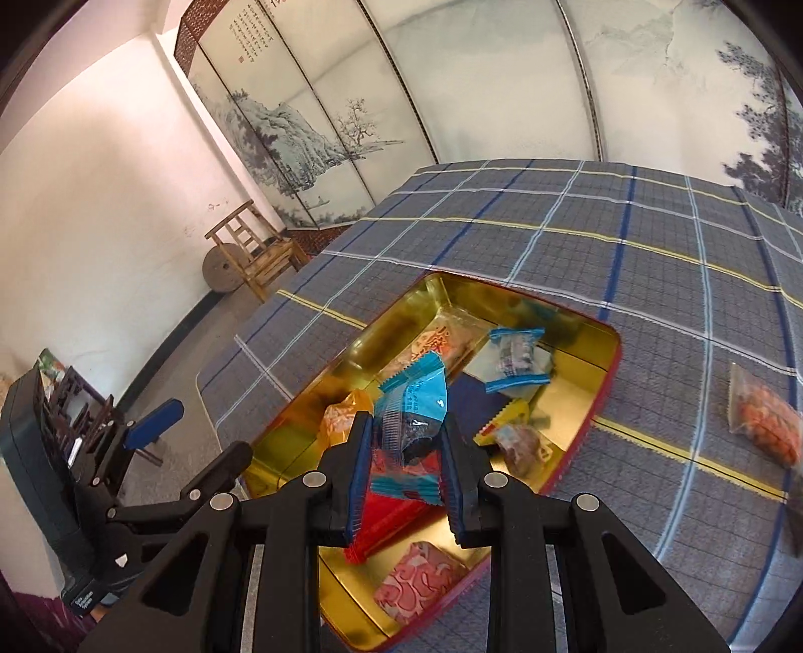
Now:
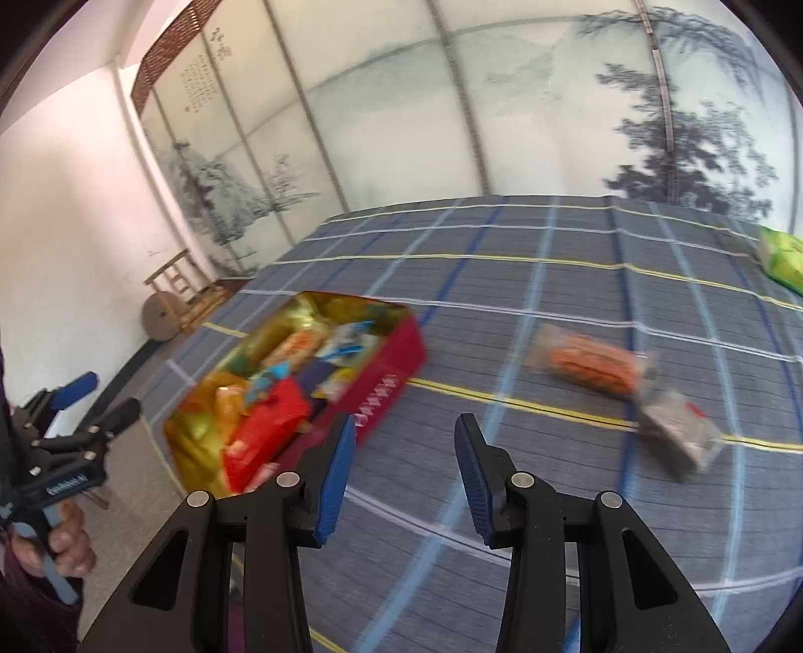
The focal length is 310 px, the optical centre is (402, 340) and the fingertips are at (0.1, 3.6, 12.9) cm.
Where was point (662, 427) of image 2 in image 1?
out of view
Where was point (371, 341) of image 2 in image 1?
[544, 360]
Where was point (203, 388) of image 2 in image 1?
[301, 399]
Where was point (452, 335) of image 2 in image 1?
[634, 357]
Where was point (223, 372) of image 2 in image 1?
[327, 379]
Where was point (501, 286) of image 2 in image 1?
[672, 293]
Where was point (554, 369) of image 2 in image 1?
[744, 429]
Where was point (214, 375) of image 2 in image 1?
[315, 383]
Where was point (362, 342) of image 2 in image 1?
[538, 365]
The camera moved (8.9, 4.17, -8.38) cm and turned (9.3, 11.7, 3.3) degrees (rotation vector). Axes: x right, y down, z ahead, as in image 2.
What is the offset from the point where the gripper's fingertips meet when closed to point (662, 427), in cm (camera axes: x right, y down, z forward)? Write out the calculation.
In image 1: out of view, so can't triangulate
Estimated depth ≈ 13.5 cm
Right of the camera ≈ 16.1 cm
Down from the camera ≈ 5.3 cm
From the fingertips = (right, down, depth) - fingertips = (16.1, 5.3, 13.5) - (0.1, 3.6, 12.9) = (16.0, 1.7, 0.6) cm
If I closed now, would that point be between the fingertips? no
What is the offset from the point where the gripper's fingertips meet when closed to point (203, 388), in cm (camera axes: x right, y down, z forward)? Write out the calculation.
In image 1: (301, 399)
Lens distortion: large, but it mostly cancels out here
Corrected for the turn = (301, 399) rotated by (-9.3, -11.7, -3.3) degrees = (223, 471)
Parallax in y = 471 - 388 = 83 px
Pixels from centre = 471 - 340 = 131 px
Depth = (focal length * move down - pixels from centre * move ahead) / parallax = (310 * 4.17 - 131 * (-8.38)) / 83 = (1292.7 - (-1097.78)) / 83 = 2390.48 / 83 = 28.8 cm
Right of the camera ≈ -22.0 cm
Down from the camera ≈ 5.2 cm
From the fingertips = (right, down, depth) - fingertips = (-22.0, 5.2, 28.8) - (0.1, 3.6, 12.9) = (-22.1, 1.6, 15.9) cm
If I closed now, would that point be between the fingertips? no
